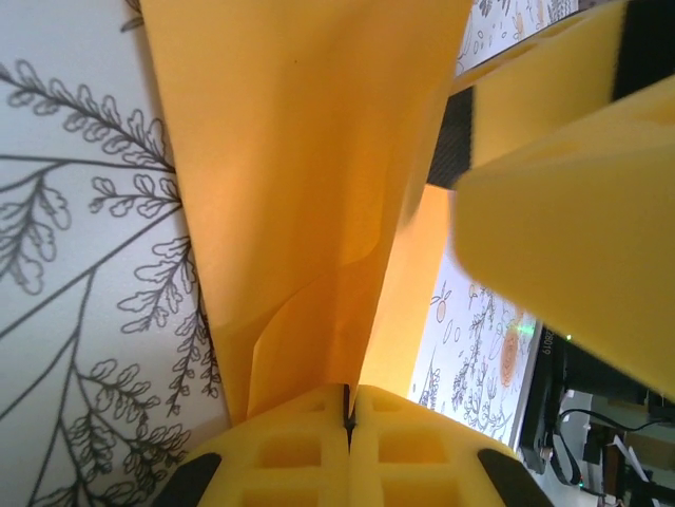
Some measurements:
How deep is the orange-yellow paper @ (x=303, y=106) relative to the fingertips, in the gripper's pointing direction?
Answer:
Around 2.1 cm.
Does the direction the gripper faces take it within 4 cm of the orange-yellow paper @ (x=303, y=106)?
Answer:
No.
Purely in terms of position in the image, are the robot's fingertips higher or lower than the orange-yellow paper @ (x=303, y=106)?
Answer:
Lower.
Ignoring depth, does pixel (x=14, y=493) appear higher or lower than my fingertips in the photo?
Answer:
Lower.
